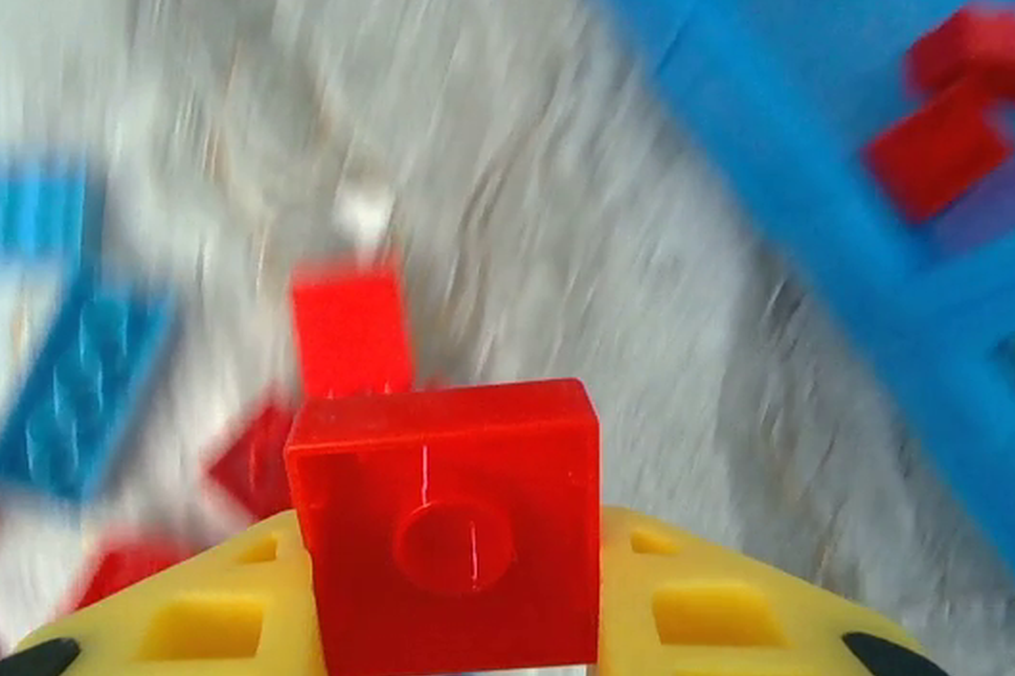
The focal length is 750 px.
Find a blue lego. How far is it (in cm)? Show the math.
Location: (87, 385)
Endpoints: (34, 491), (131, 291)
Apparent span = sqrt((131 - 34)^2 + (491 - 291)^2) = 222 px
Real span ≈ 5.9 cm
Distance = focal length * real span / apparent span = 750 * 5.9 / 222 = 19.9 cm
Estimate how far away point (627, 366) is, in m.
0.255
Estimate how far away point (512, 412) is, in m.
0.076
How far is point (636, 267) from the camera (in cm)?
26.3
